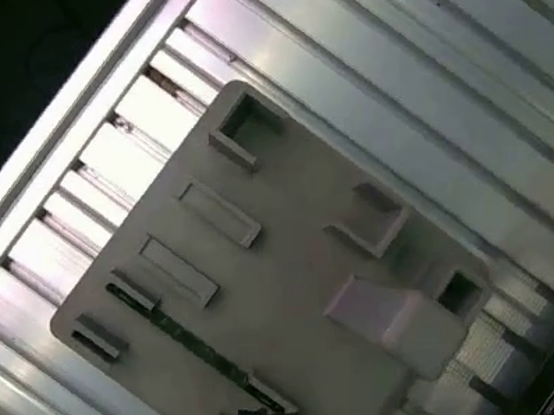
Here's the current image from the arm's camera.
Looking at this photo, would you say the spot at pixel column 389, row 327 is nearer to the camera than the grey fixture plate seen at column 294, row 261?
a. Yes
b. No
a

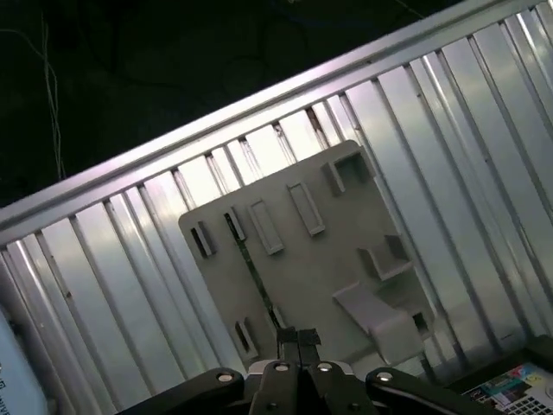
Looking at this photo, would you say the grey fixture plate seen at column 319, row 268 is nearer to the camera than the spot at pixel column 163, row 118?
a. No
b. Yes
b

